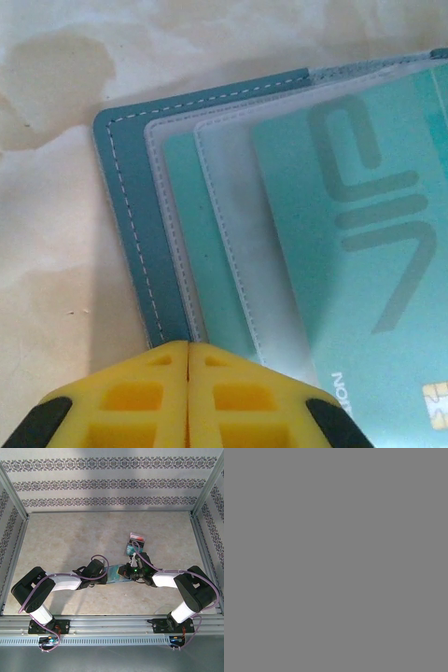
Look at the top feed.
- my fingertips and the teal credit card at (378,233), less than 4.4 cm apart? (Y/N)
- N
